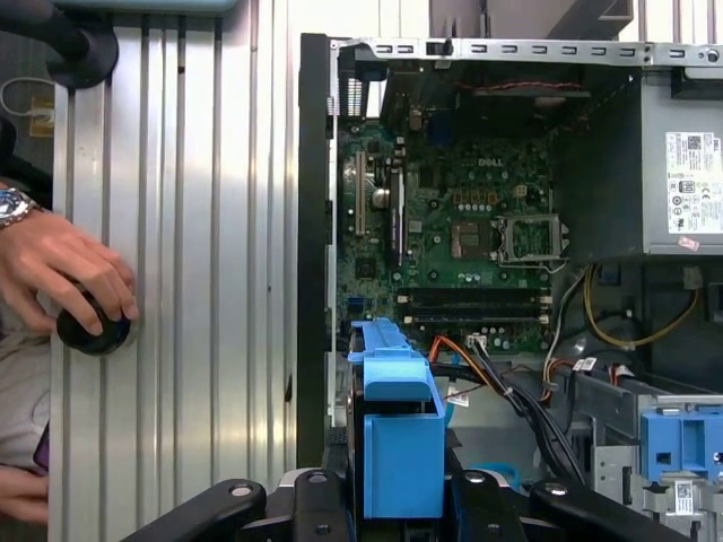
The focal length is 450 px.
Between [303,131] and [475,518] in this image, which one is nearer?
[475,518]

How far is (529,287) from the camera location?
47.4cm

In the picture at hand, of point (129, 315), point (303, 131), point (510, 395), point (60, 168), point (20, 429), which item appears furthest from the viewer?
point (20, 429)

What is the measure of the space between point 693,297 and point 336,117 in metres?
0.359

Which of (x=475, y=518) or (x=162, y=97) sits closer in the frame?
(x=475, y=518)

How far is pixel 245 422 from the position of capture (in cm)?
48.2

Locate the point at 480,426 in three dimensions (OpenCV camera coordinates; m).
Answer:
(0.133, 0.164, 0.488)

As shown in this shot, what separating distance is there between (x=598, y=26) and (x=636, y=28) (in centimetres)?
7.7

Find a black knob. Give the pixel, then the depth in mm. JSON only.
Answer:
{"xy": [94, 333], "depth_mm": 423}

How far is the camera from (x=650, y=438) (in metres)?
0.319

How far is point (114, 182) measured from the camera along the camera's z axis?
0.487 metres

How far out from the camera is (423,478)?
0.114 metres

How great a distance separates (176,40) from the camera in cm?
49.4

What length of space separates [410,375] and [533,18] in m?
0.521

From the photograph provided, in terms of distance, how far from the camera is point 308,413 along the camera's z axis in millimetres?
309

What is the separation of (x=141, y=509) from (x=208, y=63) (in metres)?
0.493

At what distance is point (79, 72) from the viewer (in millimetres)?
481

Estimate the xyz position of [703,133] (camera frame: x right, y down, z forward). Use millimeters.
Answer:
(263, -109, 338)
